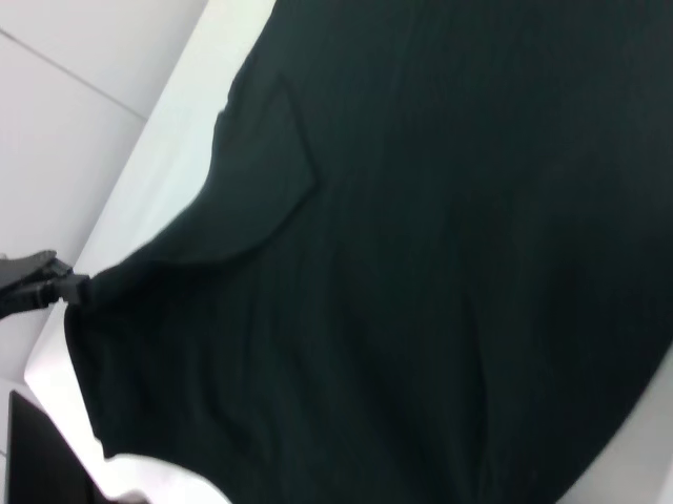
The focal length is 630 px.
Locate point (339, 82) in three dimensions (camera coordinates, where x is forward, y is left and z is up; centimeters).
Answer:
(49.5, 0.3, 13.4)

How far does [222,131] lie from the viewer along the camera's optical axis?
0.623 metres

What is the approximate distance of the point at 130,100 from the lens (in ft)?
2.983

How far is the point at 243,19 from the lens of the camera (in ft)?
2.395

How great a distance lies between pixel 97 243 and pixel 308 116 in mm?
417

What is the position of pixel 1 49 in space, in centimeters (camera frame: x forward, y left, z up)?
(80.8, 42.9, 25.8)

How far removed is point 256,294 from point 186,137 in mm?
311

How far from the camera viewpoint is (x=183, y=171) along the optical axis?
0.671m

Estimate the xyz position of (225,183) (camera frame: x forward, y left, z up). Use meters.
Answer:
(0.571, 0.105, 0.064)

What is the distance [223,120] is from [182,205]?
9.4 cm

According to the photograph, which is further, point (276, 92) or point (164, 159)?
point (164, 159)

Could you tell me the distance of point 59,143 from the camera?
2.843ft

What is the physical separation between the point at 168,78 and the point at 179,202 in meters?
0.358

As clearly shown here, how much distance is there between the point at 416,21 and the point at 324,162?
11.7 centimetres

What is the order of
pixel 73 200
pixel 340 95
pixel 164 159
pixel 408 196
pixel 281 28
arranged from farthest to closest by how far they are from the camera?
pixel 73 200 → pixel 164 159 → pixel 281 28 → pixel 340 95 → pixel 408 196

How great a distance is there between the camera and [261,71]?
611mm

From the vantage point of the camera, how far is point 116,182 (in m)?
0.909

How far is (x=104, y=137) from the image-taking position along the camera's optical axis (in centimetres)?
89.8

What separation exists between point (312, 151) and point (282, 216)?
0.055 metres

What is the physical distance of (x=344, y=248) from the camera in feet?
1.356

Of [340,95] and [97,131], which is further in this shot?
[97,131]

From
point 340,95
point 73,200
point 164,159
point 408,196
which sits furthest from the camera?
point 73,200
